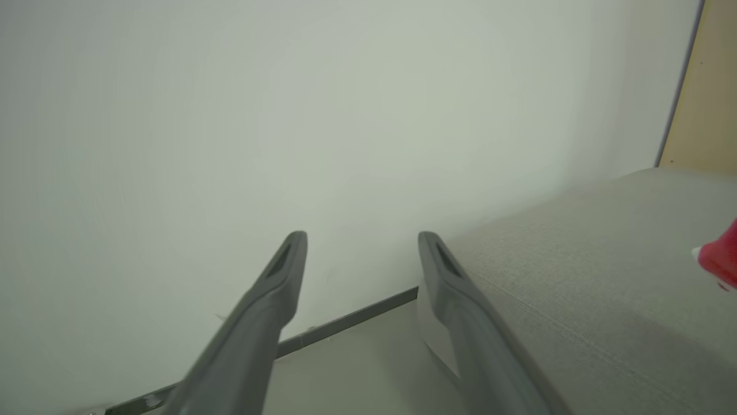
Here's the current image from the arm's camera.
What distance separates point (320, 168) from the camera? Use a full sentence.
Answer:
Looking through the camera, point (320, 168) is about 0.658 m away.
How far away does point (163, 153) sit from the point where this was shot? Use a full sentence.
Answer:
The picture puts point (163, 153) at a depth of 0.515 m.
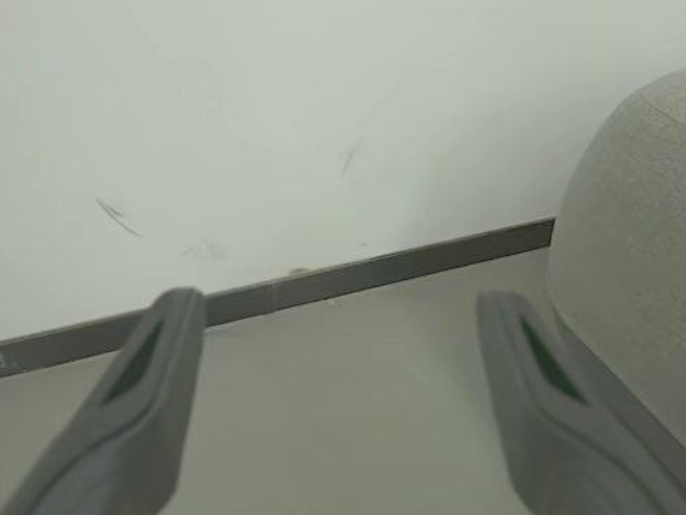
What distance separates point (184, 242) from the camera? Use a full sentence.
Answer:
Looking through the camera, point (184, 242) is about 0.792 m away.
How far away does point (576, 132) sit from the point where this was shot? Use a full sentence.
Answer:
The picture puts point (576, 132) at a depth of 0.887 m.
